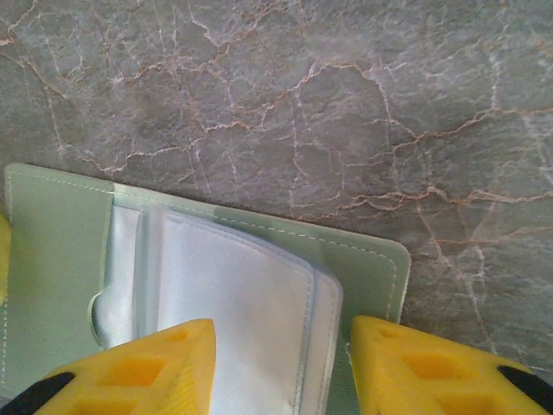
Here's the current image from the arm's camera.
<question>Estimate depth: the sleeves at column 233, row 295.
(A) 49.9 cm
(B) 23.6 cm
(C) 11.1 cm</question>
<answer>(C) 11.1 cm</answer>
<question>Between the sleeves at column 233, row 295 and the surface at column 451, row 148, what's the distance?
(A) 3.2 cm
(B) 7.8 cm
(C) 5.0 cm</question>
<answer>(B) 7.8 cm</answer>
<question>Let me know the depth of the surface at column 271, row 86.
(A) 9.6 cm
(B) 14.8 cm
(C) 22.8 cm</question>
<answer>(A) 9.6 cm</answer>
<question>Please report the distance between the lens and the surface at column 246, row 245.
(A) 18.3 cm
(B) 31.3 cm
(C) 10.7 cm</question>
<answer>(C) 10.7 cm</answer>
<question>For this image, determine the depth of the surface at column 533, row 354.
(A) 5.2 cm
(B) 8.2 cm</question>
<answer>(B) 8.2 cm</answer>
<question>Less than 10 cm between the lens and the surface at column 529, row 83?
(A) Yes
(B) No</question>
<answer>(A) Yes</answer>
<question>How far back from the lens is the surface at column 451, row 148?
(A) 8.1 cm
(B) 5.4 cm</question>
<answer>(A) 8.1 cm</answer>
<question>Estimate how far from the lens the surface at column 350, row 76 is.
(A) 19.1 cm
(B) 8.7 cm</question>
<answer>(B) 8.7 cm</answer>
